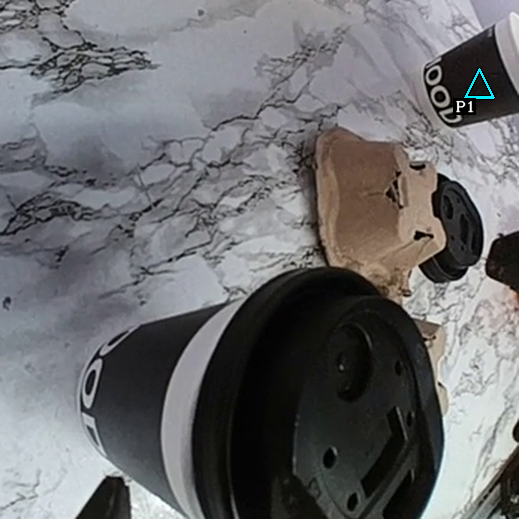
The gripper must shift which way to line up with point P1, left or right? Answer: right
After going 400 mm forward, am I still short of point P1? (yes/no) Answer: no
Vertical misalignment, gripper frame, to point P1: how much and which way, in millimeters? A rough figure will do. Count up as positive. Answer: 51
